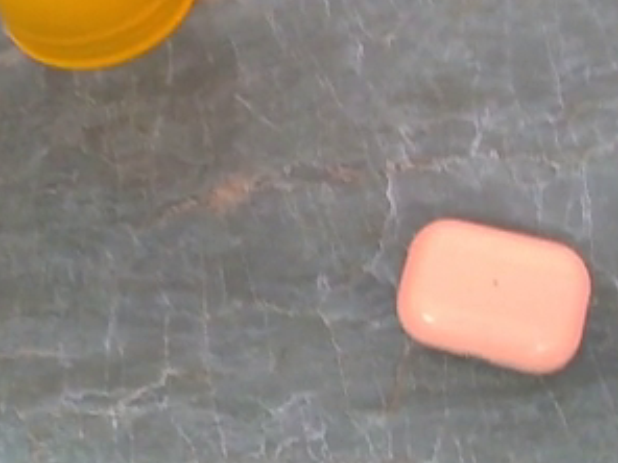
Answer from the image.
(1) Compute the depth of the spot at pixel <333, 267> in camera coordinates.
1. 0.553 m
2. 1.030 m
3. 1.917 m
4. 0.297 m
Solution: 4. 0.297 m
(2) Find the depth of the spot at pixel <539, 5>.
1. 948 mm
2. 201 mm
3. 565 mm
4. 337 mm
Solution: 4. 337 mm
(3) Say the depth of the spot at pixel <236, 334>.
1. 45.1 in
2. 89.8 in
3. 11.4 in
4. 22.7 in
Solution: 3. 11.4 in
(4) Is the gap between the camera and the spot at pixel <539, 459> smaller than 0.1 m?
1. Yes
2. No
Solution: 2. No
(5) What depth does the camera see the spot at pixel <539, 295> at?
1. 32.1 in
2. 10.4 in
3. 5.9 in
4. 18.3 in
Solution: 2. 10.4 in
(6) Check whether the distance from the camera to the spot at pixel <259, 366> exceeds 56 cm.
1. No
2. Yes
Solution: 1. No
